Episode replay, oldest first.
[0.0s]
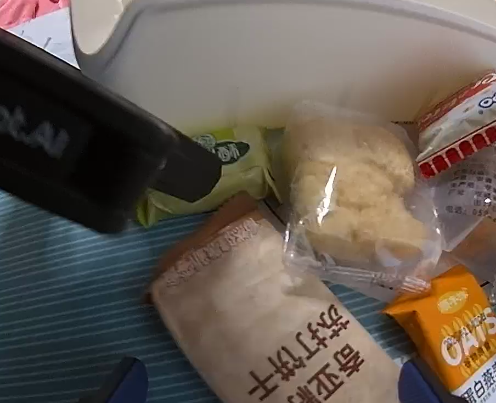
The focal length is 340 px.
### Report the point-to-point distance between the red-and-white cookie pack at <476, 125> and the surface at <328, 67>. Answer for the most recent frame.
Roughly 6 cm in a straight line.

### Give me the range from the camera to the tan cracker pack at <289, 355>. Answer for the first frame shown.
The depth is 10 cm.

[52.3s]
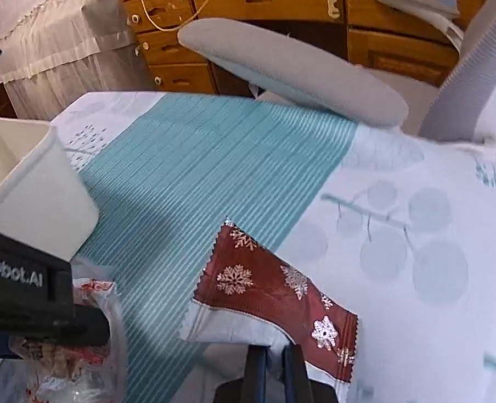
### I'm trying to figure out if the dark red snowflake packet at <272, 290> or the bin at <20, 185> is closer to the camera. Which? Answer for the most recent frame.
the dark red snowflake packet

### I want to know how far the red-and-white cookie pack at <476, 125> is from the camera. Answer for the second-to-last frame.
Estimated at 11 cm.

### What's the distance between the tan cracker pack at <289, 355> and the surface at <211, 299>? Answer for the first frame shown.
Close to 3 cm.

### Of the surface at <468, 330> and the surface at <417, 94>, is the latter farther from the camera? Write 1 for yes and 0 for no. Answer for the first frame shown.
1

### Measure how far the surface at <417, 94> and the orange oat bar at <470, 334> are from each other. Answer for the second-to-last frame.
Roughly 11 cm in a straight line.

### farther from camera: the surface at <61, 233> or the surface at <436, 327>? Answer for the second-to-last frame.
Looks like the surface at <61, 233>.

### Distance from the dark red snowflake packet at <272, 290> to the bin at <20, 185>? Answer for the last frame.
I'd say 16 cm.

